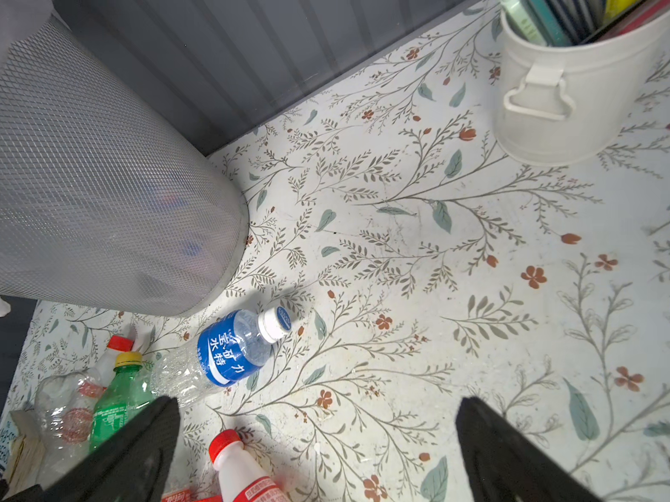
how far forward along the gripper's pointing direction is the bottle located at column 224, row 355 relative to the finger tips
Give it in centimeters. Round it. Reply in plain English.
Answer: Ignoring sideways offset, the bottle located at column 224, row 355 is ahead of the fingertips along the gripper's axis by 14 cm.
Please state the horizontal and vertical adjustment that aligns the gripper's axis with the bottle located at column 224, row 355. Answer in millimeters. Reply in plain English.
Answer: Aligning the claw with the bottle located at column 224, row 355 in the tool frame takes 88 mm to the left and 121 mm down.
